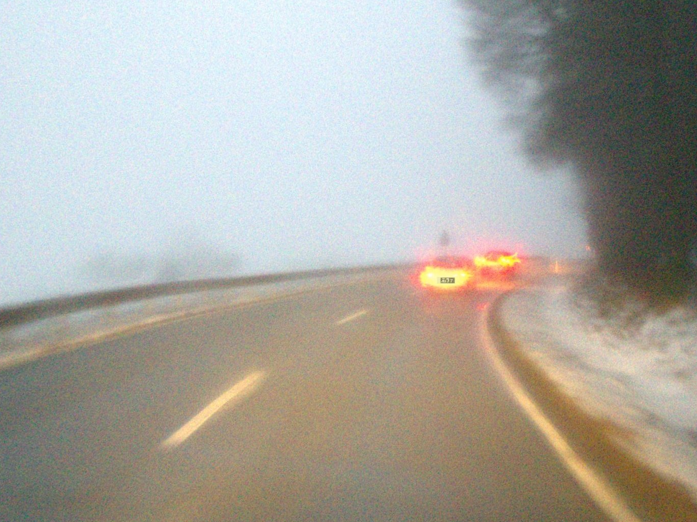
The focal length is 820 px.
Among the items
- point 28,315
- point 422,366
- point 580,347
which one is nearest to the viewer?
point 422,366

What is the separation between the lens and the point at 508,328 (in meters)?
17.1

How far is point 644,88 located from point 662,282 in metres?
4.92

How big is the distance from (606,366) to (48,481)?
9849mm

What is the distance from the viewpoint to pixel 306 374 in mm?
10423

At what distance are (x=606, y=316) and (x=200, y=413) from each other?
14.4m

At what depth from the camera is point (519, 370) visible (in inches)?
447

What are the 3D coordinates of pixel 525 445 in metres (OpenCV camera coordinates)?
(1.48, 1.48, 6.84)

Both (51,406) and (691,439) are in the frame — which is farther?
(51,406)

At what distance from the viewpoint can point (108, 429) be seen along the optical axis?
24.0 ft

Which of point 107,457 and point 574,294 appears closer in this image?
point 107,457

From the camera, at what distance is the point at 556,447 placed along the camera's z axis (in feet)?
22.4

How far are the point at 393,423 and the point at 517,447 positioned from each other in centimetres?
128

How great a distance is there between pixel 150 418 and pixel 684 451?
4.68 m

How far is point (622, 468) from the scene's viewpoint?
6142mm

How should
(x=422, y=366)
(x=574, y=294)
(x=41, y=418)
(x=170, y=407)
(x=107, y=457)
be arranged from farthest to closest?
(x=574, y=294) > (x=422, y=366) > (x=170, y=407) > (x=41, y=418) > (x=107, y=457)

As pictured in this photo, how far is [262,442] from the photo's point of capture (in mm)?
6725

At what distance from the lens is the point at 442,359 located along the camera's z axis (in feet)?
40.7

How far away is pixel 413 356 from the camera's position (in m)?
12.3

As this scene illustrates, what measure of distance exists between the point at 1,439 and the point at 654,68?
21.5m

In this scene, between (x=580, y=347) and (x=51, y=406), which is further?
(x=580, y=347)

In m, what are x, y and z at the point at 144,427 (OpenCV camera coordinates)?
(-1.81, 1.41, 7.37)

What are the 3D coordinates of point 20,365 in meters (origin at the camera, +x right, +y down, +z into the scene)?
(-4.29, 1.30, 10.91)
